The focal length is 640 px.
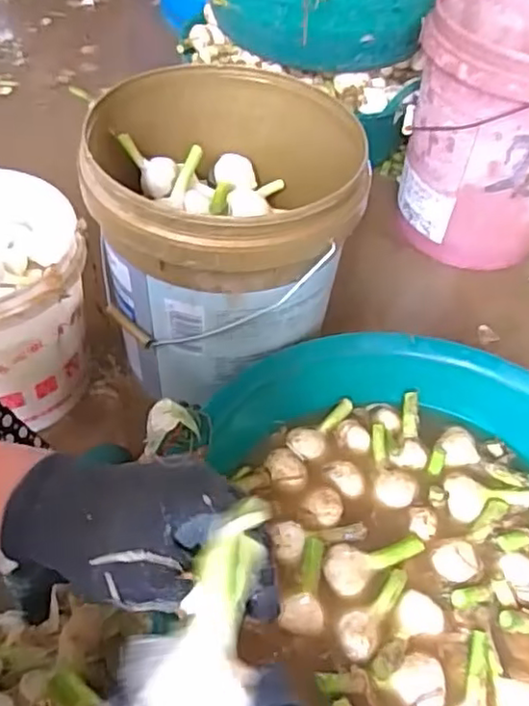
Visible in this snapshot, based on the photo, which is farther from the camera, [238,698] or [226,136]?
[226,136]

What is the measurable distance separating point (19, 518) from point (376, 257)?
928 millimetres

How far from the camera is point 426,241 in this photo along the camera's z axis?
1100 mm

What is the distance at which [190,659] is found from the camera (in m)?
0.279

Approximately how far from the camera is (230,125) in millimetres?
815

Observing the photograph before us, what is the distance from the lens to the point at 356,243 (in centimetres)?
113.7

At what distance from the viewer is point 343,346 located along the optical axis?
0.782 meters

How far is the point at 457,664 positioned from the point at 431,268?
67.5cm

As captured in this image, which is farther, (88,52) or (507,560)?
(88,52)

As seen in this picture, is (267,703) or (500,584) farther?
(500,584)

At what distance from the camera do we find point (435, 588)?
2.188 ft

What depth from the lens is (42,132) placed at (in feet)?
4.489

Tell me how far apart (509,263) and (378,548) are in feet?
2.067

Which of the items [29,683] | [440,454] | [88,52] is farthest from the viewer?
[88,52]

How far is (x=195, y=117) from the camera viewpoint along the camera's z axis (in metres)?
0.799

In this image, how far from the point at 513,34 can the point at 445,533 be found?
0.801 metres

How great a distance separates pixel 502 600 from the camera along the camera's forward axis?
65.6cm

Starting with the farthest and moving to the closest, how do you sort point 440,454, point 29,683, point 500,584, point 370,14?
point 370,14, point 440,454, point 500,584, point 29,683

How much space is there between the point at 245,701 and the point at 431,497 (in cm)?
50.3

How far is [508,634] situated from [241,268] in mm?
455

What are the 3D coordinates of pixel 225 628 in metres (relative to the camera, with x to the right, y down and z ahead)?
(-0.017, 0.120, 0.277)

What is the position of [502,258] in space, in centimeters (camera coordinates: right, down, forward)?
(40.2, -15.7, 108.8)

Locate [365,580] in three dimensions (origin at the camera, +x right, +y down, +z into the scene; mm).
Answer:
(105, 237, 661)
